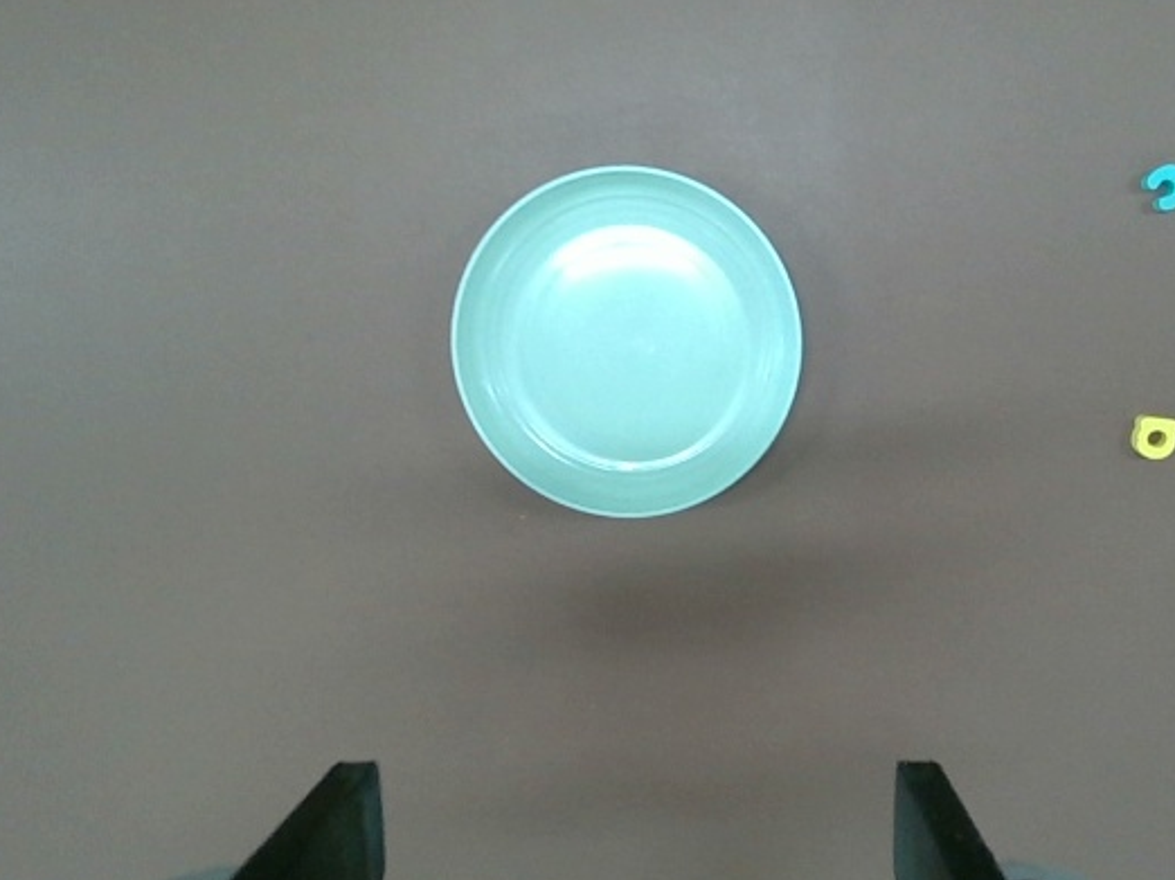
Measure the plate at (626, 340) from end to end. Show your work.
Actual span ~ 19.7 cm
Endpoints: (625, 167), (625, 516)
Span in the image = 516 - 167 = 349 px
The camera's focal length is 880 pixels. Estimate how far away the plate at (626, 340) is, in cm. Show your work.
Depth = focal length * actual span / span in the image = 880 * 19.7 / 349 = 49.7 cm
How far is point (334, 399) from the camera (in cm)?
52.5
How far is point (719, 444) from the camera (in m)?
0.517
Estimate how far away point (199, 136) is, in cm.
49.6
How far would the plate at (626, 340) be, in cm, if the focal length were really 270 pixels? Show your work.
Depth = focal length * actual span / span in the image = 270 * 19.7 / 349 = 15.2 cm
